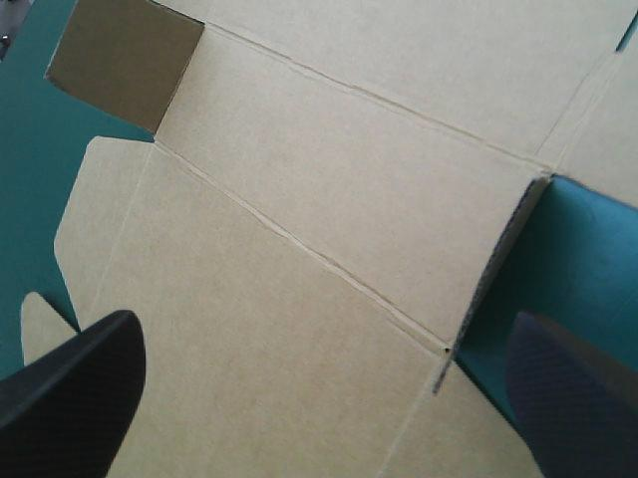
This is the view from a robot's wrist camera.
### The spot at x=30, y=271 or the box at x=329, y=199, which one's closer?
the box at x=329, y=199

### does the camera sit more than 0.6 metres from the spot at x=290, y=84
no

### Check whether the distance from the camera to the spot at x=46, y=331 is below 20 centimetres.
no

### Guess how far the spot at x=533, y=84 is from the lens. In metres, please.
0.23 metres

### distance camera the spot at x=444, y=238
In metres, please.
0.24 metres

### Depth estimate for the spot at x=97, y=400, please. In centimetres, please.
10 centimetres

